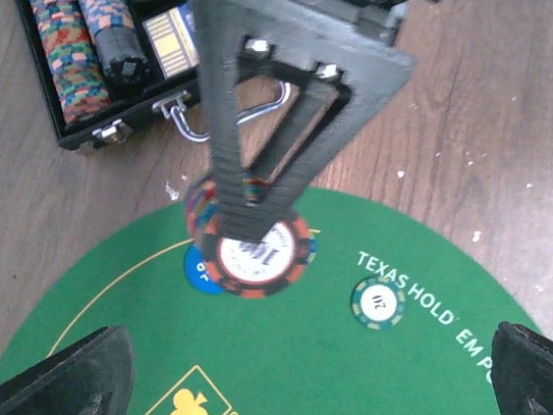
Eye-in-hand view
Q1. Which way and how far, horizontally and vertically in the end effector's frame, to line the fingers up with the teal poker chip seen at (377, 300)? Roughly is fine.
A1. Shift 2 inches to the right and 5 inches down.

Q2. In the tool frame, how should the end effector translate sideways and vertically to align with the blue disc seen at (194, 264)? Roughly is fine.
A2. The sideways and vertical offset from the gripper's axis to the blue disc seen at (194, 264) is 4 inches to the left and 4 inches down.

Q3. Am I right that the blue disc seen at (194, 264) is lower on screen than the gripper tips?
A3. No.

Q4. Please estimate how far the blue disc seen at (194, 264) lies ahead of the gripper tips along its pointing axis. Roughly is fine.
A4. Estimated 8 inches.

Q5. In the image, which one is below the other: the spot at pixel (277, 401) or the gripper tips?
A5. The spot at pixel (277, 401) appears below the gripper tips in the image.

